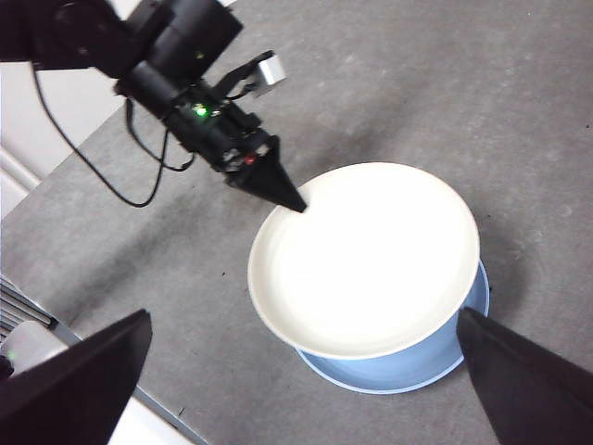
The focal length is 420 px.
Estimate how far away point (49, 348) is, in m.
0.53
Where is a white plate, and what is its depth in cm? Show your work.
Position in the image: (357, 277)
Edge pixels: (249, 260), (478, 260)
Size in pixels = 478 - 249 = 229 px
Actual size ~ 19.9 cm
Distance = focal length * actual size / size in pixels = 420 * 19.9 / 229 = 36.5 cm
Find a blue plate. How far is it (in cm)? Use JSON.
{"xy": [412, 368], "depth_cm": 37.8}
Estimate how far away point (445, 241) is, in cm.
35.3
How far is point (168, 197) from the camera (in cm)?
62.8
